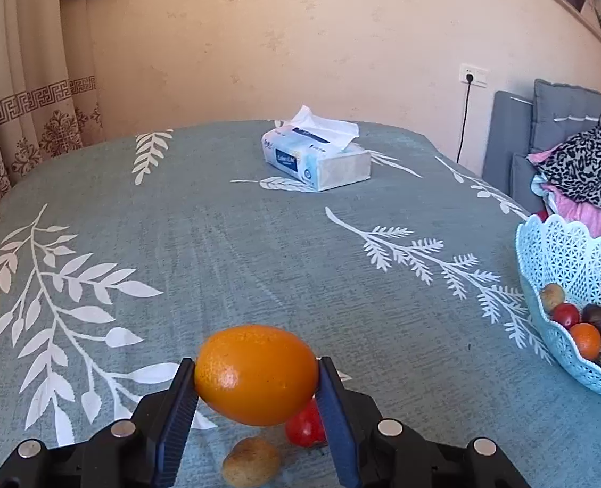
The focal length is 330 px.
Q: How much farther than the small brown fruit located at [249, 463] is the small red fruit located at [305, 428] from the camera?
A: Roughly 0.8 inches farther from the camera.
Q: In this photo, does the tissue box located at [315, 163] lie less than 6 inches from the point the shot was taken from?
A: Nope
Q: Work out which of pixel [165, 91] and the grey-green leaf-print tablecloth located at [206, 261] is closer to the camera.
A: The grey-green leaf-print tablecloth located at [206, 261].
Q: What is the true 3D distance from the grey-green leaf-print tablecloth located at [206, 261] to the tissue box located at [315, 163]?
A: The distance is about 6.9 inches.
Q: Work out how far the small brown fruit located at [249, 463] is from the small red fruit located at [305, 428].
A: That's roughly 1.3 inches.
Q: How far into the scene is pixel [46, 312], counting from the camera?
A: About 8.1 inches.
